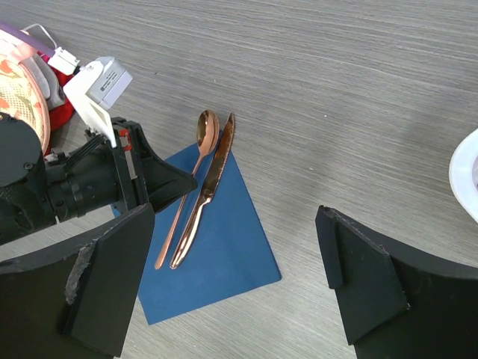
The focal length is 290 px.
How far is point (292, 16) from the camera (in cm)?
36.6
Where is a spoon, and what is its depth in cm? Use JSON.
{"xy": [208, 123], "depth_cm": 35.7}
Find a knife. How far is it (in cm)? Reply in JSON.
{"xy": [214, 172], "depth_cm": 37.8}
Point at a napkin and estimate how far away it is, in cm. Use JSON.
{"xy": [229, 262], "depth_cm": 36.5}
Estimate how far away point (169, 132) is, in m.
0.41
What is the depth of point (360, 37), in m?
0.34
